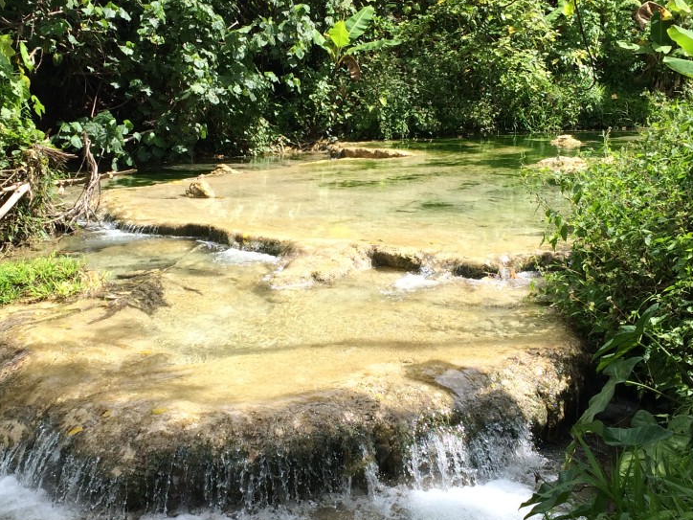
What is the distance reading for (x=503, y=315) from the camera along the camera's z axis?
20.2 feet

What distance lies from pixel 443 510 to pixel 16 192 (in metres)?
5.62

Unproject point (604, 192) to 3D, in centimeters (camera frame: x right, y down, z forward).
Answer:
(171, -45, 567)

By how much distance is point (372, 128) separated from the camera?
711 inches

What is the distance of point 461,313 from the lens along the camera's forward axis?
20.6 ft

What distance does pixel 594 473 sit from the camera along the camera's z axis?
3127mm

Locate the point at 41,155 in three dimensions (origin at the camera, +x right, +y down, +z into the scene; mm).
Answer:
(-3099, -1060, 8379)

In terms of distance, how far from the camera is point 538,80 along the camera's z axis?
1803 cm

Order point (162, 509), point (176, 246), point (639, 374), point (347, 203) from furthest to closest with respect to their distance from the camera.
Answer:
1. point (347, 203)
2. point (176, 246)
3. point (639, 374)
4. point (162, 509)

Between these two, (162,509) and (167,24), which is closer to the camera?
(162,509)

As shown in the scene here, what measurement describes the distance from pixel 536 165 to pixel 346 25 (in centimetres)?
659

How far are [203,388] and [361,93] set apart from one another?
44.1 ft

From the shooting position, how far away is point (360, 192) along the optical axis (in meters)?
11.0

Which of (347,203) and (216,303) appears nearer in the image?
(216,303)

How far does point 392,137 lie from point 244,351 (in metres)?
13.1

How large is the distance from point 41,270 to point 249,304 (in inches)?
75.1

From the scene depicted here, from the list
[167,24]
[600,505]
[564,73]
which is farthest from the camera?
[564,73]

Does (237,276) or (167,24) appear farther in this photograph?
(167,24)

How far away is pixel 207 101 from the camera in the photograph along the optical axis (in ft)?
44.3

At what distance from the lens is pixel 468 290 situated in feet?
22.3

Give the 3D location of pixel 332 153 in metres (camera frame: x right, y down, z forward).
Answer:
(-0.27, -2.01, 15.88)

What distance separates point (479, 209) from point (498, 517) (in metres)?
5.46

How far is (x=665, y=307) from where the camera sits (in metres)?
4.83
